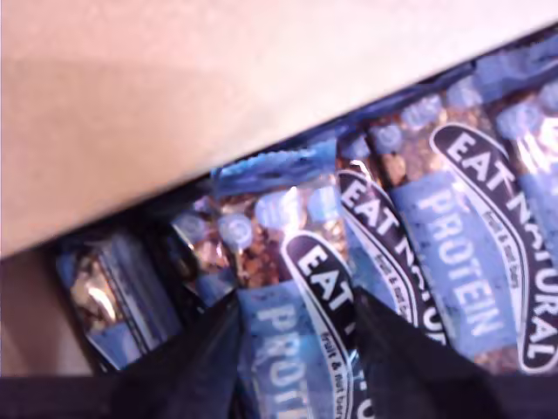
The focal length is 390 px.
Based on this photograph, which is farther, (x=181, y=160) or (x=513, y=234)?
(x=513, y=234)

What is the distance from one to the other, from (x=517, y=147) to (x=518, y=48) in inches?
1.20

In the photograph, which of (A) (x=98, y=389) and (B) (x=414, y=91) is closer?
(A) (x=98, y=389)

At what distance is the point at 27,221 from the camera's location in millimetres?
89

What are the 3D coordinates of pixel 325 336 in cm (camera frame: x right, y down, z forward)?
(1.2, 3.7, 11.9)

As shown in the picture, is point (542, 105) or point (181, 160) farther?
point (542, 105)

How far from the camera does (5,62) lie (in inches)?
2.69

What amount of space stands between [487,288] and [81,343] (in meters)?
0.131

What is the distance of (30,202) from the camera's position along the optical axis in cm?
8.6

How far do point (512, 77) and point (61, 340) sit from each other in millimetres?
157

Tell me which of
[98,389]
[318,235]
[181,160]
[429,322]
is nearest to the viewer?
[98,389]

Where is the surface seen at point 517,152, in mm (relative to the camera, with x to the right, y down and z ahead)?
(75, -20, 129)

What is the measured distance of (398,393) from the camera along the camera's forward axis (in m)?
0.090

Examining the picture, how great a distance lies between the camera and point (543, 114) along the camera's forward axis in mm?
126

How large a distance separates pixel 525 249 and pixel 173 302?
0.390ft

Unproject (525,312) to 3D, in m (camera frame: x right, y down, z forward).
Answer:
(0.082, 0.034, 0.136)

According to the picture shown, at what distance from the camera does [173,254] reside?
12.9cm

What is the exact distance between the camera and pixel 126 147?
0.271 ft

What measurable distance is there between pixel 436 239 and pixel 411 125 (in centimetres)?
3.9

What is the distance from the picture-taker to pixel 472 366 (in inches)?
3.25

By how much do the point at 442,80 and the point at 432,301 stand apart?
2.91 inches

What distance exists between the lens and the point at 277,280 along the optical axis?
116 mm

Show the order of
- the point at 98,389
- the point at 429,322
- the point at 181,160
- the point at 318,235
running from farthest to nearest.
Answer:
the point at 429,322 → the point at 318,235 → the point at 181,160 → the point at 98,389
